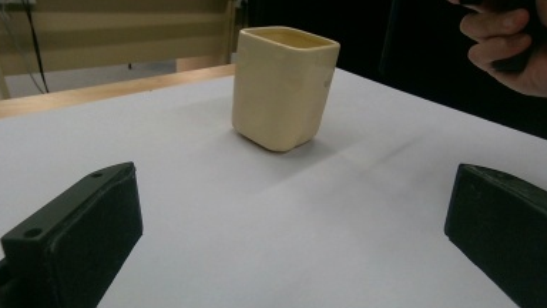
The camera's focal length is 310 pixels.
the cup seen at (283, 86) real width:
10.2 cm
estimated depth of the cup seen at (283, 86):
28.7 cm
